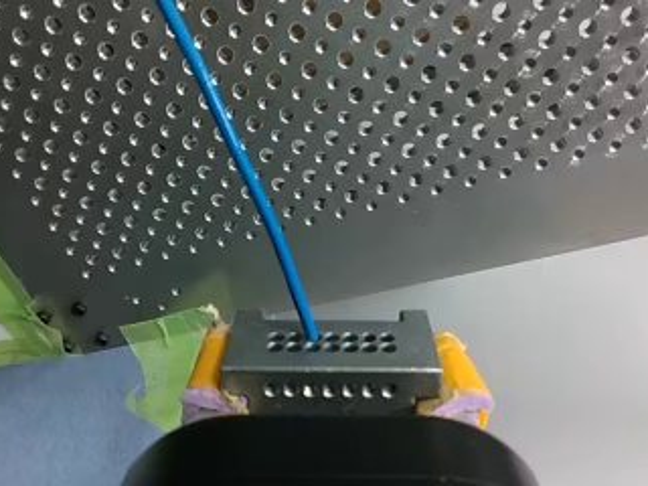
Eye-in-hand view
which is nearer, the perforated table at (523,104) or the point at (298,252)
perforated table at (523,104)
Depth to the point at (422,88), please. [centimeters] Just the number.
33.1
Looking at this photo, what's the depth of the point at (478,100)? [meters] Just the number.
0.334
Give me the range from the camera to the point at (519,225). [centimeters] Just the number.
37.7
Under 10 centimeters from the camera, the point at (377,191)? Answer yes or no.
No
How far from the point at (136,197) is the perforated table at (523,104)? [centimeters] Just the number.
23.3
